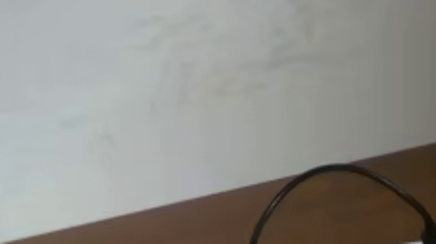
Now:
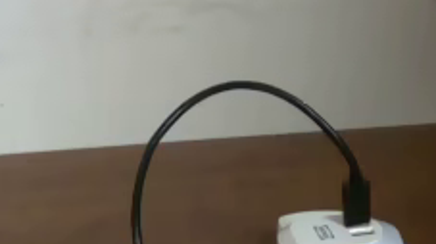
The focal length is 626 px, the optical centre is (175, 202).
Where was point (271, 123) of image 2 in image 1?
[357, 150]
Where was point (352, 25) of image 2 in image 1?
[421, 52]
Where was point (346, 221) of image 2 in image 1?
out of view
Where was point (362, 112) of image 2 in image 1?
out of view
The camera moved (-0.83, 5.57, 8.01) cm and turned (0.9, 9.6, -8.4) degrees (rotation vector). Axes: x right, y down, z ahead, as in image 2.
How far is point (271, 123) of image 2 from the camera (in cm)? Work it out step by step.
Match in image 1: (357, 150)
Lens distortion: small
Without the rotation = (357, 150) rotated by (-0.9, -9.6, 8.4) degrees = (252, 180)
Parallax in y = 180 − 123 = 57 px
Pixels from centre = 180 − 202 = -22 px
Depth = (focal length × move down − pixels from centre × move ahead) ÷ parallax = (626 × 5.57 − (-22) × 8.01) ÷ 57 = (3486.82 − (-176.22)) ÷ 57 = 3663.04 ÷ 57 = 64.3 cm
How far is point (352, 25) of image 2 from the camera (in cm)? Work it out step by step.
Match in image 1: (421, 52)
Lens distortion: small
Without the rotation = (421, 52) rotated by (-0.9, -9.6, 8.4) degrees = (323, 98)
Parallax in y = 98 − 25 = 73 px
Pixels from centre = 98 − 202 = -104 px
Depth = (focal length × move down − pixels from centre × move ahead) ÷ parallax = (626 × 5.57 − (-104) × 8.01) ÷ 73 = (3486.82 − (-833.04)) ÷ 73 = 4319.86 ÷ 73 = 59.2 cm
